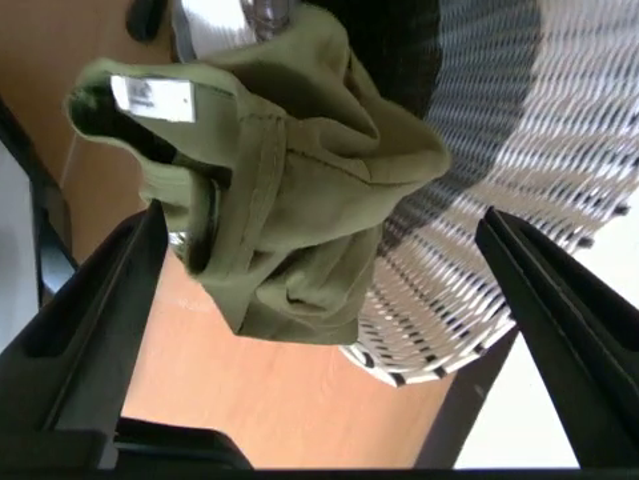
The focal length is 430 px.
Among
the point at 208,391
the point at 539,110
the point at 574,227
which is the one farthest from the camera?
the point at 208,391

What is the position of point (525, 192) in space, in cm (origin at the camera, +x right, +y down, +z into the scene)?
(17.5, -4.0, 38.1)

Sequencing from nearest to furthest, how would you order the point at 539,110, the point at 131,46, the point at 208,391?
the point at 539,110 → the point at 131,46 → the point at 208,391

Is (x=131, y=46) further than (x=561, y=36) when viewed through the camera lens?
Yes

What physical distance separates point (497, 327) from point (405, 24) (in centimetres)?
43.3

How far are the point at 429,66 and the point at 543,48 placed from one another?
0.601 feet

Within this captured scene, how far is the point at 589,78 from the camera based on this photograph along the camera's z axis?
359 millimetres

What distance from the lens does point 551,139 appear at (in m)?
0.386

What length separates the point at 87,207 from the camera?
0.586 m

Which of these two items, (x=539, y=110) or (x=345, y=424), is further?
(x=345, y=424)

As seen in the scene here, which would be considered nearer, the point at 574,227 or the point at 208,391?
the point at 574,227

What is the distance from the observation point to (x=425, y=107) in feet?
1.869

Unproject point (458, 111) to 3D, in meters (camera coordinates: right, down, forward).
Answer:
(0.159, -0.148, 0.508)

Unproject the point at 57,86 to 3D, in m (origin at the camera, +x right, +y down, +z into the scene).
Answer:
(-0.330, -0.194, 0.523)

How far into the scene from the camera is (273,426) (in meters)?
0.750

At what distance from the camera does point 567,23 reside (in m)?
0.373

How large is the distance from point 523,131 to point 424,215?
0.119m

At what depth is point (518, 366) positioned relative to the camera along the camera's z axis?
82.2 centimetres

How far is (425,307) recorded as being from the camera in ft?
1.210

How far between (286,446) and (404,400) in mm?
235

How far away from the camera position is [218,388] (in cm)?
69.1

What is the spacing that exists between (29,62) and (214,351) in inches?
18.44

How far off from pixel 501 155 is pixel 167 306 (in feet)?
1.562
